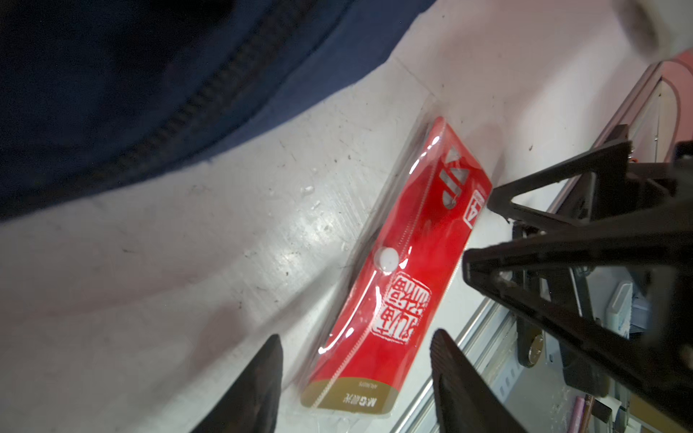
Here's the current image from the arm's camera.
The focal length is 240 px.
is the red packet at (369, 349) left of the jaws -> no
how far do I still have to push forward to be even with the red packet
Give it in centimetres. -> 2.5 centimetres
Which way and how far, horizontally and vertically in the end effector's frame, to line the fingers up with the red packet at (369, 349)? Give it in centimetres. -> right by 1.2 centimetres / down by 3.4 centimetres
